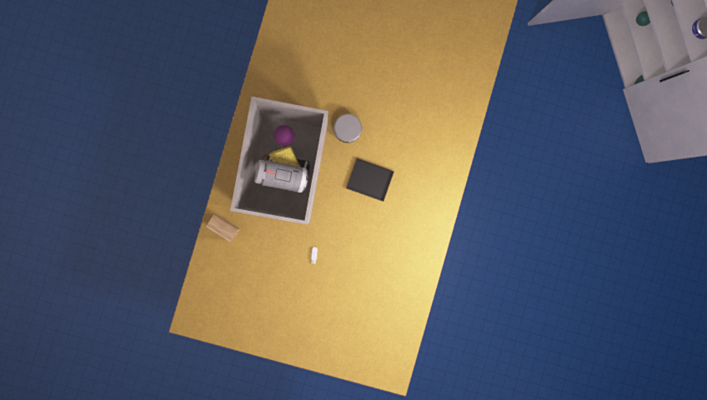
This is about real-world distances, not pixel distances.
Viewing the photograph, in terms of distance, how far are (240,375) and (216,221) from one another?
1.21 m

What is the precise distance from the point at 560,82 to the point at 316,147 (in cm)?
156.3

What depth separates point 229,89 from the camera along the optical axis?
2.33 metres

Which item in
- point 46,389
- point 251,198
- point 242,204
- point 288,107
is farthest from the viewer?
point 46,389

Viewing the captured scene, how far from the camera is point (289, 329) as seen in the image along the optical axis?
4.794ft

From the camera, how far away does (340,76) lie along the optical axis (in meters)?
1.48

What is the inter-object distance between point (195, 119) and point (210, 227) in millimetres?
1088

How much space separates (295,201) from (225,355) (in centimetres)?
120.7

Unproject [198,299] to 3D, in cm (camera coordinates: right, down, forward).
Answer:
(-46.3, 29.8, 144.6)

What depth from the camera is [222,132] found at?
2.33 metres

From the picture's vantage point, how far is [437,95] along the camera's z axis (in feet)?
4.92

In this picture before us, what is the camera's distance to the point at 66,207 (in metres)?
2.28

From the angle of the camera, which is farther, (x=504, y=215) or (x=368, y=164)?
(x=504, y=215)

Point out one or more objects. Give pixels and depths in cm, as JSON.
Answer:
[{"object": "can", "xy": [348, 128], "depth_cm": 144.6}, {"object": "ball", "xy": [283, 135], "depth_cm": 126.9}, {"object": "block", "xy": [223, 227], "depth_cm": 140.0}, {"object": "tray", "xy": [370, 179], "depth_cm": 148.0}]

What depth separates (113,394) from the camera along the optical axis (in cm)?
227.8

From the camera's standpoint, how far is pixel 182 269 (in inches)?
90.75

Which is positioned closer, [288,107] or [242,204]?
[288,107]

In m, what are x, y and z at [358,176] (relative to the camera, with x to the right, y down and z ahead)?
(0.017, -0.073, 1.478)
